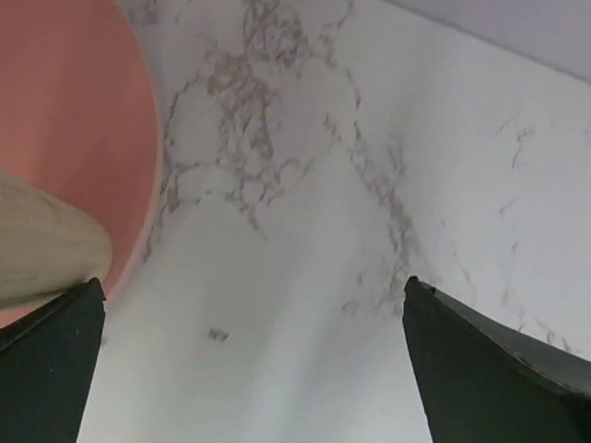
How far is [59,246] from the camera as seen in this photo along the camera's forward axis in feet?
0.405

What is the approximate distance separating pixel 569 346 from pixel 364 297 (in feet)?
0.284

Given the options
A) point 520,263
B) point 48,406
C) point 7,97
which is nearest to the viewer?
point 48,406

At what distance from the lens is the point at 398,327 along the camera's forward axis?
0.213 metres

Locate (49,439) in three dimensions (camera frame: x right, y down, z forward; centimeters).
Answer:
(-5.2, 4.6, 10.9)

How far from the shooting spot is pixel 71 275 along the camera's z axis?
0.449 feet

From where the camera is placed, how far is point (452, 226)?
8.67 inches

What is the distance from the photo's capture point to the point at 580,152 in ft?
0.761

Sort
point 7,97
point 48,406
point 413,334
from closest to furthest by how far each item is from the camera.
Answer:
point 48,406 < point 413,334 < point 7,97

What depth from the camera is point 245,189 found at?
21.0 cm

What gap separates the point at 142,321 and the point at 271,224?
62mm

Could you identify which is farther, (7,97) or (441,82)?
(441,82)

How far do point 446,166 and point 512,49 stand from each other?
0.060 meters

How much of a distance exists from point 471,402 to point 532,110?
164 mm

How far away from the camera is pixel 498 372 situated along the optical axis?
9.3 centimetres

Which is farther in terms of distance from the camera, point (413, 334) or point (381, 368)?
point (381, 368)

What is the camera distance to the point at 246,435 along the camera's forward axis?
0.200 metres

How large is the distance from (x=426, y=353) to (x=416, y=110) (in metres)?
0.122

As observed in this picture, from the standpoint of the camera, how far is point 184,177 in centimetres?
20.7

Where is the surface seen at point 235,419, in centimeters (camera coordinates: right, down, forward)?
(-2.3, 7.5, 20.0)

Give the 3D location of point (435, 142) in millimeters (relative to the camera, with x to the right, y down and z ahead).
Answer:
(57, -32, 223)

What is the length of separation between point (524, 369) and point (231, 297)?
0.133m
